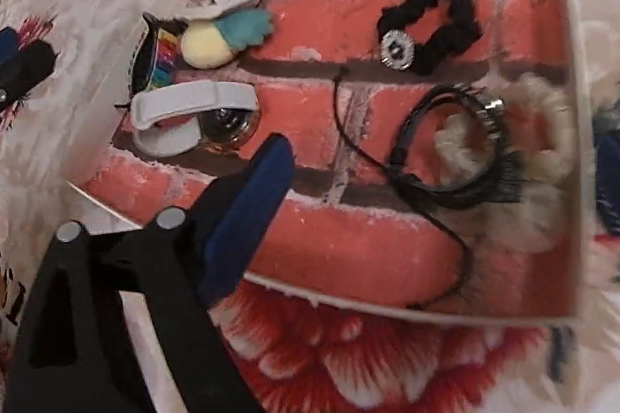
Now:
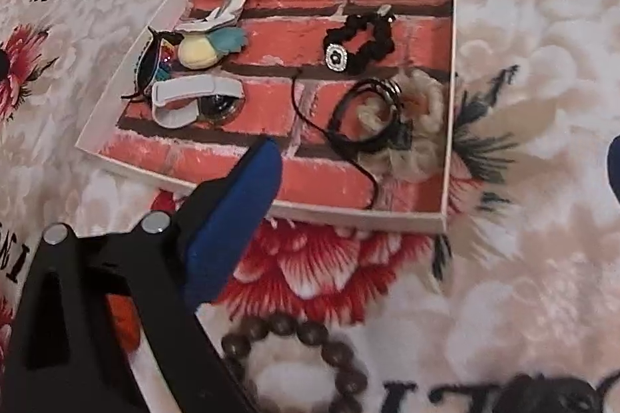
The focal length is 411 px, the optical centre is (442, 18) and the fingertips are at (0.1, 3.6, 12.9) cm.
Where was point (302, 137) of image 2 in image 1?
[350, 173]
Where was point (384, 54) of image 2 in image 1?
[467, 43]
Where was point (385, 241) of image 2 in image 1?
[480, 334]
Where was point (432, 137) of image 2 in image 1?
[556, 181]
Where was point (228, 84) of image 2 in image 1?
[236, 92]
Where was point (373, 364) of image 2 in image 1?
out of view
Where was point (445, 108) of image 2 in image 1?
[576, 132]
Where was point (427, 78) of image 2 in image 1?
[545, 89]
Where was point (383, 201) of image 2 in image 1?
[476, 276]
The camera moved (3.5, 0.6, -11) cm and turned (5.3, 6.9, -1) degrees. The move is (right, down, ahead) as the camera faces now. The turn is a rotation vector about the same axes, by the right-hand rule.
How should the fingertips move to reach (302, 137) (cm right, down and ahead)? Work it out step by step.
In image 1: (350, 173)
Lens distortion: large, but it has little effect on this depth
With the camera's turn undone = (350, 173) rotated by (-5.3, -6.9, 1) degrees = (288, 223)
Parallax in y = 223 - 137 = 86 px
Pixels from centre = 223 - 18 = 205 px
Depth = (focal length * move down - pixels from centre * move ahead) / parallax = (411 * 0.6 - 205 * (-11)) / 86 = (246.6 - (-2255)) / 86 = 2501.6 / 86 = 29.1 cm
Right of the camera ≈ -10.7 cm
Down from the camera ≈ 9.2 cm
From the fingertips = (right, down, depth) - fingertips = (-10.7, 9.2, 29.1) - (0.1, 3.6, 12.9) = (-10.8, 5.6, 16.2) cm
Is that point where the fingertips would close? no
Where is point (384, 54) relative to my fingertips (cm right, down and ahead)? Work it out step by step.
In image 1: (467, 43)
Lens distortion: small
With the camera's turn undone = (467, 43) rotated by (-5.3, -6.9, 1) degrees = (417, 82)
Parallax in x = 417 - 384 = 33 px
Pixels from centre = 417 - 442 = -25 px
Depth = (focal length * move right - pixels from centre * move ahead) / parallax = (411 * 3.5 - (-25) * (-11)) / 33 = (1438.5 - 275) / 33 = 1163.5 / 33 = 35.3 cm
Right of the camera = (x - centre x) * depth / focal length = (384 - 442) * 35.3 / 411 = -5.0 cm
Down from the camera = (y - centre y) * depth / focal length = (54 - 18) * 35.3 / 411 = 3.1 cm
From the fingertips = (right, down, depth) - fingertips = (-5.0, 3.1, 35.3) - (0.1, 3.6, 12.9) = (-5.1, -0.5, 22.4) cm
Is that point where the fingertips would close? no
